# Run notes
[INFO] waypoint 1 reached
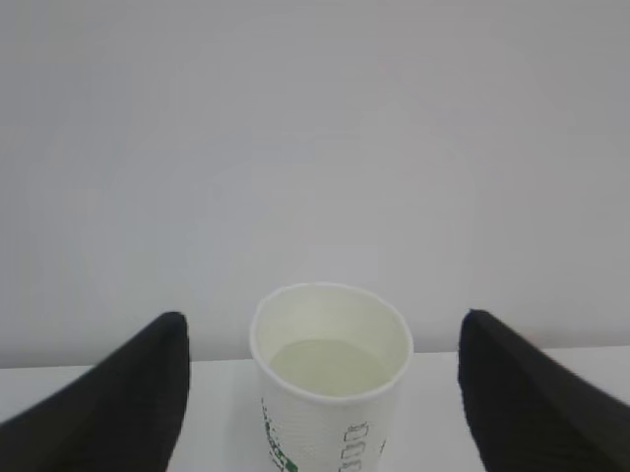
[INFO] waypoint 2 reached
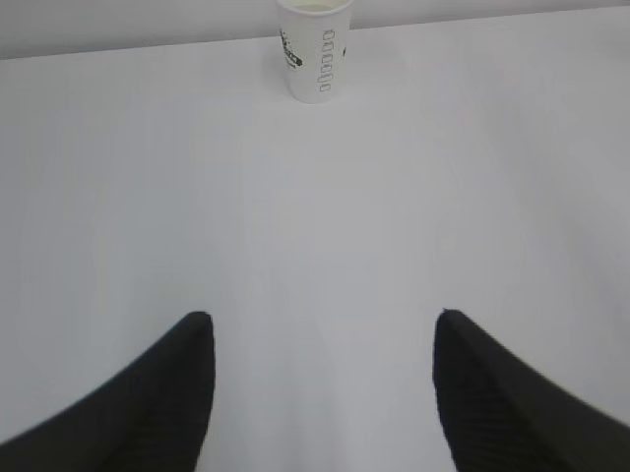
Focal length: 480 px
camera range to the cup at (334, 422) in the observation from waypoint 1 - 21 centimeters.
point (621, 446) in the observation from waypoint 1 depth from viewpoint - 7 centimeters.
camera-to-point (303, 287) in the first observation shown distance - 28 centimeters.
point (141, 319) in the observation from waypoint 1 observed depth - 40 centimeters.
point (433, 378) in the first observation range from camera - 39 centimeters.
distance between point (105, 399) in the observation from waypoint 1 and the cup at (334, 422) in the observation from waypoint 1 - 15 centimeters.
